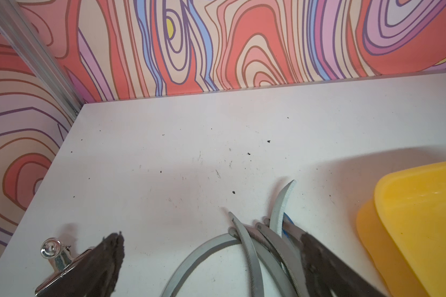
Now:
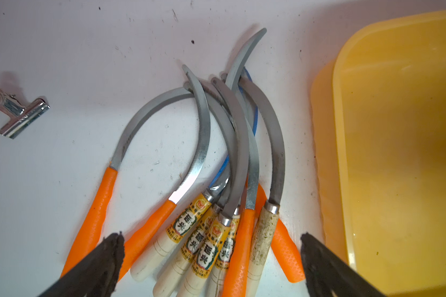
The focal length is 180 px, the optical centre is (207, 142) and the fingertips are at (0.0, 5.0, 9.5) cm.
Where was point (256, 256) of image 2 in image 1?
out of view
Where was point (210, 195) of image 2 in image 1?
out of view
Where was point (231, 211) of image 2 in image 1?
out of view
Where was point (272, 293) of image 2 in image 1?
out of view
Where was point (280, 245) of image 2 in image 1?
out of view
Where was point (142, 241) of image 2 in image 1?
out of view
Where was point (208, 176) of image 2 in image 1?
out of view
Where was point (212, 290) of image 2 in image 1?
out of view
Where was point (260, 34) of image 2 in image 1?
[291, 184]
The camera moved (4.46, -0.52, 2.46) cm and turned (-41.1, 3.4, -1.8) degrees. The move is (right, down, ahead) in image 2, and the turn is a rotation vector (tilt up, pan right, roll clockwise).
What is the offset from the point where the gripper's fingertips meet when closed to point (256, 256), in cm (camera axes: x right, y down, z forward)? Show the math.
Match in image 1: out of view, so can't triangulate
Depth by eye ≈ 21.9 cm
Right of the camera ≈ 6.0 cm
Down from the camera ≈ 13.0 cm
From the fingertips = (right, down, depth) - fingertips = (6.0, 13.0, 21.9) - (0.0, 5.0, 9.5) = (6.0, 8.0, 12.4) cm
Would the fingertips close on that exact spot? no
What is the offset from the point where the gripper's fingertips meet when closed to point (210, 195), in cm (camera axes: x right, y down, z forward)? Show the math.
Match in image 1: out of view, so can't triangulate
Depth by eye ≈ 23.3 cm
Right of the camera ≈ 0.4 cm
Down from the camera ≈ 6.5 cm
From the fingertips = (right, down, depth) - fingertips = (0.4, 6.5, 23.3) - (0.0, 5.0, 9.5) = (0.4, 1.5, 13.8) cm
Would the fingertips close on that exact spot? no
